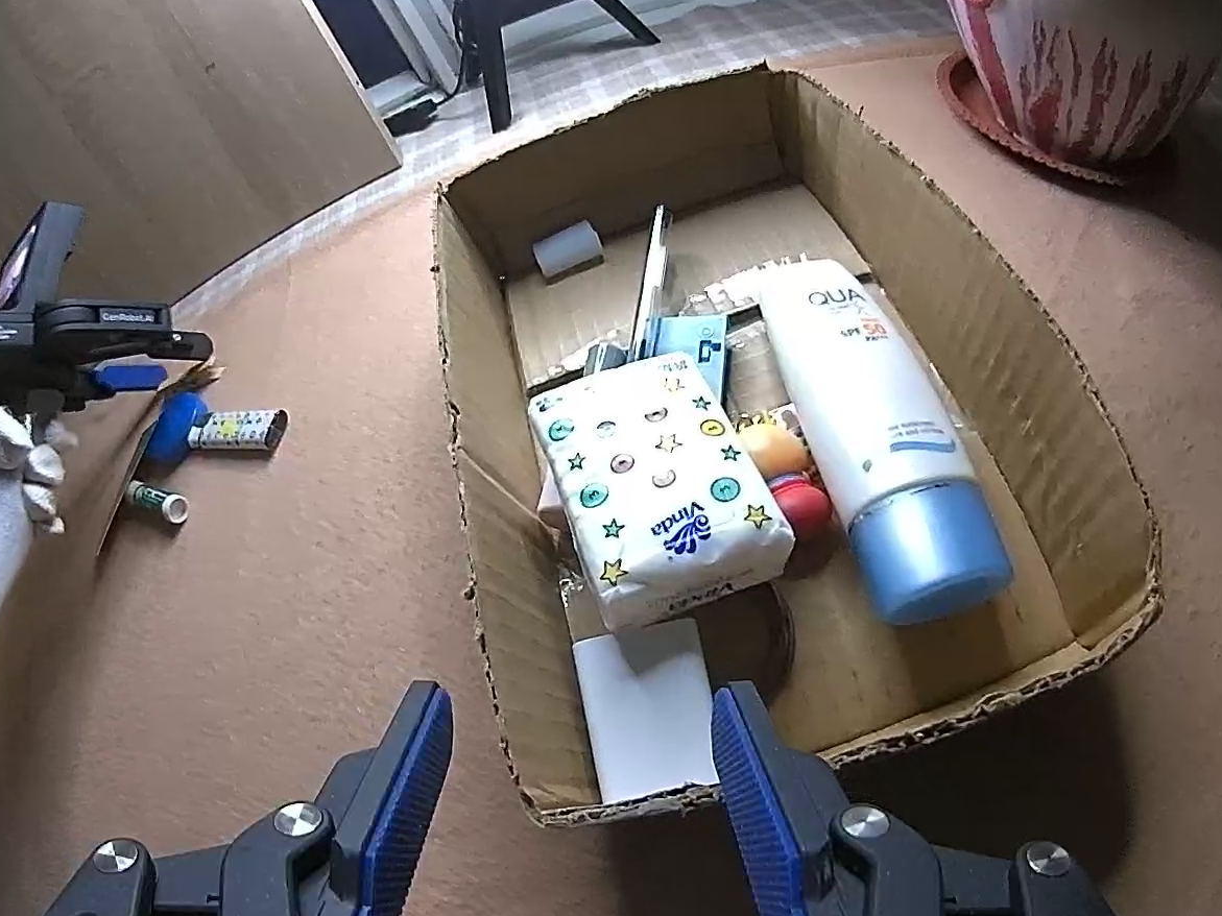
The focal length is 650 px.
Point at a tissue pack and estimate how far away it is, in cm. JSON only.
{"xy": [655, 486], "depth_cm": 17.3}
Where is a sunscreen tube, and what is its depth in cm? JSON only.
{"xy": [880, 434], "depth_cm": 17.1}
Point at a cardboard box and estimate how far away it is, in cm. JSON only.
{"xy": [1088, 392], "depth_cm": 12.9}
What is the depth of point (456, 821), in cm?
20.6
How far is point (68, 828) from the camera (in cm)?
27.1
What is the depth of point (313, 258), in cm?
39.0
